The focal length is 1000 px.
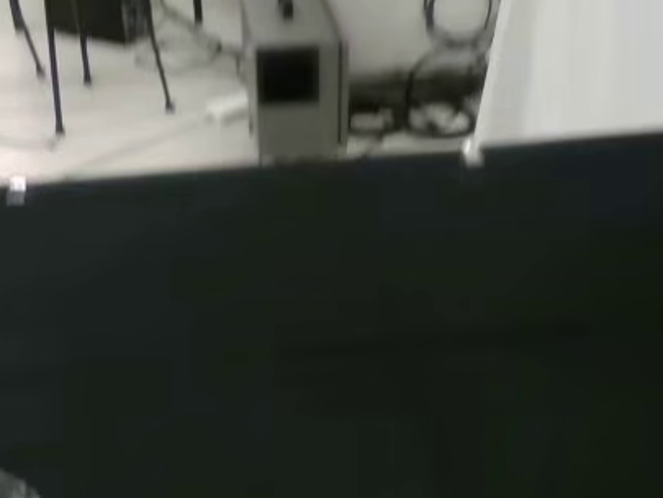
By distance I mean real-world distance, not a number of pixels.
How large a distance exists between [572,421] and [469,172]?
1.187 feet

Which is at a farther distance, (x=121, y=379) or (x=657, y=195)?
(x=657, y=195)

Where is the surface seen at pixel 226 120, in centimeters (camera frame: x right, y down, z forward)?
(-26.3, -32.3, 250.7)

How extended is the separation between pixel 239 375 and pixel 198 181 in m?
0.306

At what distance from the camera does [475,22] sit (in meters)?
2.415

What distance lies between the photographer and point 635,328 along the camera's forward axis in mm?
839

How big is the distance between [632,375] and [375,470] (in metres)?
0.227

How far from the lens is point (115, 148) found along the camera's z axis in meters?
2.394

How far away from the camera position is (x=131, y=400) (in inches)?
30.01

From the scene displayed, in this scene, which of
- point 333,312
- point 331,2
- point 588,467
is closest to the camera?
point 588,467

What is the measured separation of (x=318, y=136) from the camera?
7.428 ft

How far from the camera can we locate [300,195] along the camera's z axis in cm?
100.6

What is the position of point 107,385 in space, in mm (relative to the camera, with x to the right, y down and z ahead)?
(-176, 108, 776)

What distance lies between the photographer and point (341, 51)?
2.165m

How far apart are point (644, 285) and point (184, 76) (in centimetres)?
200.4

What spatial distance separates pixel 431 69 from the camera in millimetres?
2468

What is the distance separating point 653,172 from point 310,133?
128.5 centimetres

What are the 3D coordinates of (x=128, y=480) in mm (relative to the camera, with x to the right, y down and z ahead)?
(-143, 164, 695)

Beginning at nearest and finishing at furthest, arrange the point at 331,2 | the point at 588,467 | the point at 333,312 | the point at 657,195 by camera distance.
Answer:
the point at 588,467
the point at 333,312
the point at 657,195
the point at 331,2

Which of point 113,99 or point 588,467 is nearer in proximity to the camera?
point 588,467

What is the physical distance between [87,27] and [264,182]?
1.967 m

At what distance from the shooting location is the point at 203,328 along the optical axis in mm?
836

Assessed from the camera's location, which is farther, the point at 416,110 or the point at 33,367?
the point at 416,110
